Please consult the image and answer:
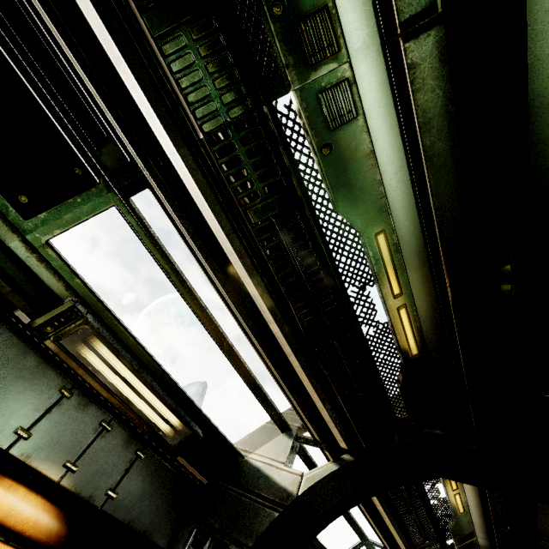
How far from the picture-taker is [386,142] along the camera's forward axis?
1801 millimetres

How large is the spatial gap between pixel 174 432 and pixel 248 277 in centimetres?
214

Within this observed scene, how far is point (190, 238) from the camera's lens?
2.15 m

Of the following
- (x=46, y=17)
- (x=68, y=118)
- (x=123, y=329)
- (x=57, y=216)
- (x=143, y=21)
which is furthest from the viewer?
(x=123, y=329)

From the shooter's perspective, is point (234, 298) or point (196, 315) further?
point (196, 315)

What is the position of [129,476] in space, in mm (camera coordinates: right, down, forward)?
(-1496, 2078, 2824)

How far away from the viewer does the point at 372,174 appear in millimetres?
1916

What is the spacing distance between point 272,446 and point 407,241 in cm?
305

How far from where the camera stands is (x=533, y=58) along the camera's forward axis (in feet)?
4.93

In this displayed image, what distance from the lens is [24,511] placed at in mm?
2219

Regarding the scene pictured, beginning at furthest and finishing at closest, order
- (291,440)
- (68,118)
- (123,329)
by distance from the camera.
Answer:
(291,440)
(123,329)
(68,118)

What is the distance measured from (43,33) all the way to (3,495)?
129 inches

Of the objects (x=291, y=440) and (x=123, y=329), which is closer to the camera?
(x=123, y=329)

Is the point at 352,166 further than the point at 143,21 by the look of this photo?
Yes

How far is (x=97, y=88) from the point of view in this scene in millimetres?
1681

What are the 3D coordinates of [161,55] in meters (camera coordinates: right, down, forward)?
(-0.60, -1.18, 1.47)

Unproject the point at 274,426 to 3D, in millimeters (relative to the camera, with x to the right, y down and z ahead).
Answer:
(6, 2092, 3771)

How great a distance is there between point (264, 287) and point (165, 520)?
3.03m

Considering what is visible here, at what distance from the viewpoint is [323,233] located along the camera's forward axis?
2006 millimetres

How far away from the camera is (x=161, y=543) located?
3.01m

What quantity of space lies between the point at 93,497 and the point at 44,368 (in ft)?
4.30

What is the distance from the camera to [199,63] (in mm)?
1514

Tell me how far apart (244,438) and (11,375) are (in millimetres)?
2769
